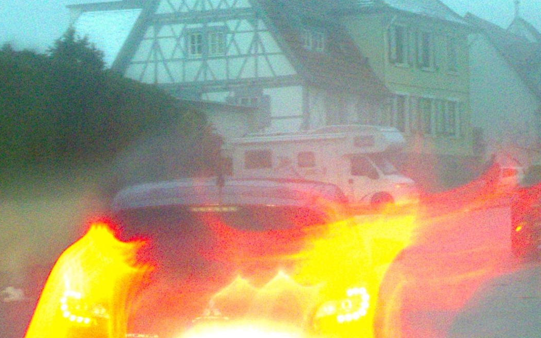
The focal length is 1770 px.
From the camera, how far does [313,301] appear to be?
25.6 feet

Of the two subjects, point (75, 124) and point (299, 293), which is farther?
point (75, 124)

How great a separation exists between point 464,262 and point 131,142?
23047mm

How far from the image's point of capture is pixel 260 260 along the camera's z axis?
308 inches

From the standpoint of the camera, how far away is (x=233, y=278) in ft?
25.5

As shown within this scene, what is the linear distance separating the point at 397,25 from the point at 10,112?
4712 cm

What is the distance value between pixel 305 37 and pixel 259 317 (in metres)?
57.1

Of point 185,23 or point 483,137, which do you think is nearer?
point 185,23

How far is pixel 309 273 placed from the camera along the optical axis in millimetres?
7819

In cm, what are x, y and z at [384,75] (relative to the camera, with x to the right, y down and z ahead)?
(446, -364, 6976)

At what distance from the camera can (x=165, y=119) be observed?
106ft

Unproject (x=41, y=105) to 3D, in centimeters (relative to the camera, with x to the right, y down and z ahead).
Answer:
(-333, -91, 2573)

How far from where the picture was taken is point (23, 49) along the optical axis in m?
25.1

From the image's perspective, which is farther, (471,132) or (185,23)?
(471,132)

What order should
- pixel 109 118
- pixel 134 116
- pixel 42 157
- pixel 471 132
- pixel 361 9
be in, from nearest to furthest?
pixel 42 157
pixel 109 118
pixel 134 116
pixel 361 9
pixel 471 132

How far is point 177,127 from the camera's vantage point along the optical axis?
33021mm

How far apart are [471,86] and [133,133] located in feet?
159

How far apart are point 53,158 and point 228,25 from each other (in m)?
39.0

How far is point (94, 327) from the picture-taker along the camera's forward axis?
7788 millimetres

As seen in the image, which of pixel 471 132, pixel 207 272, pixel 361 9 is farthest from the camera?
pixel 471 132

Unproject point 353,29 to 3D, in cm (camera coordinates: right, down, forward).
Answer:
(331, -549, 7068)

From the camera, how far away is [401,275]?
7.82m

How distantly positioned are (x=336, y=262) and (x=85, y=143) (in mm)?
20092
